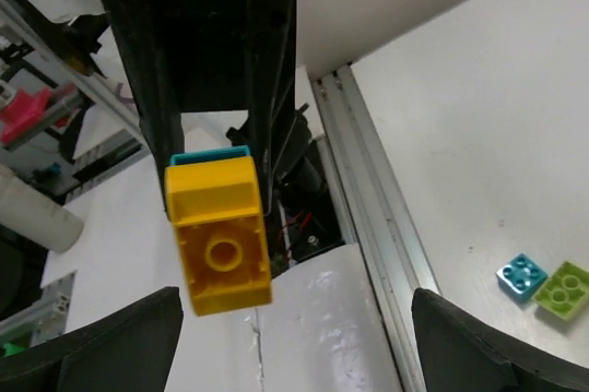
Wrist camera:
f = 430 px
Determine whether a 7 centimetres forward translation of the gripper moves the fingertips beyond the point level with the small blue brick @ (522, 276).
no

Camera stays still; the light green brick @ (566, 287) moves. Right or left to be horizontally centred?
left

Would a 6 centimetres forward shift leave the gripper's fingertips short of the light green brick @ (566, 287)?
yes

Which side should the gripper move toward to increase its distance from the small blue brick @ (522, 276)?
left

